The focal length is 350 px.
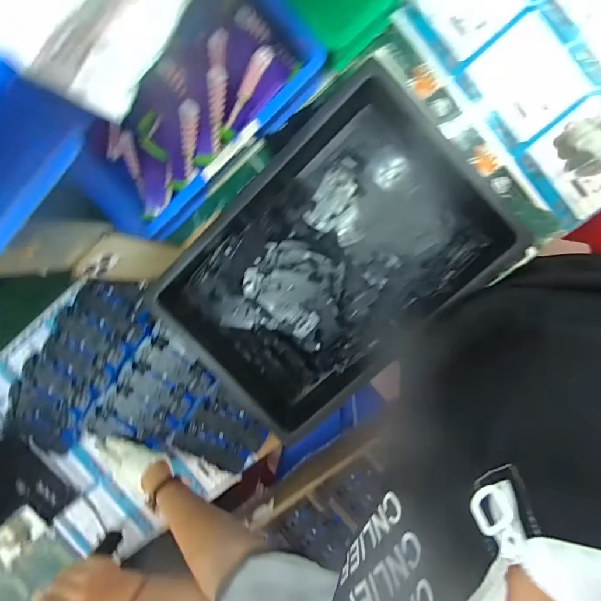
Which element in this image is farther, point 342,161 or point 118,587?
point 118,587

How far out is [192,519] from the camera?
1.691 ft

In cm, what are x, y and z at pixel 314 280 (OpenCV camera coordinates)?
(2.1, -2.9, 51.8)

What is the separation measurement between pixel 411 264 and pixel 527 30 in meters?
0.357

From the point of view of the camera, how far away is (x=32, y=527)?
64.1 centimetres

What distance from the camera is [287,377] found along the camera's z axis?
1.910ft

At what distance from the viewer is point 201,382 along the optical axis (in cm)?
59.4

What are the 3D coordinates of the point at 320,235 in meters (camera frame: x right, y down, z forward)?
(0.031, -0.099, 0.541)

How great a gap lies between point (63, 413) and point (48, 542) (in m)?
0.311

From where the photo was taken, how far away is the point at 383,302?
55.0cm

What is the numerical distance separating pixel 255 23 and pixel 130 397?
1.998 feet

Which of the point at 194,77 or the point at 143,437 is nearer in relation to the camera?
the point at 194,77

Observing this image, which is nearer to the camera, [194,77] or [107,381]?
[194,77]

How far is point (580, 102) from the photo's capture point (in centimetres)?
49.6

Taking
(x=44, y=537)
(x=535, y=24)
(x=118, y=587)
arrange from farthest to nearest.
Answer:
1. (x=44, y=537)
2. (x=118, y=587)
3. (x=535, y=24)

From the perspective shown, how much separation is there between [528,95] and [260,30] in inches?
15.61

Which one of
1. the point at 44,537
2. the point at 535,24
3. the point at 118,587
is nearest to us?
the point at 535,24

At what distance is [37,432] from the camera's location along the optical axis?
2.130 feet

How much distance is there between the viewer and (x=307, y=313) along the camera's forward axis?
20.86 inches

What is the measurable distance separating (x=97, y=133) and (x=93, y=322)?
0.964 ft

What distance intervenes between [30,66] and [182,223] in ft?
1.351

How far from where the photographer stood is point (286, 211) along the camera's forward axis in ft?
1.755

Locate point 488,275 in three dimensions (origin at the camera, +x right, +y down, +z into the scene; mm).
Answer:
(249, -34, 468)
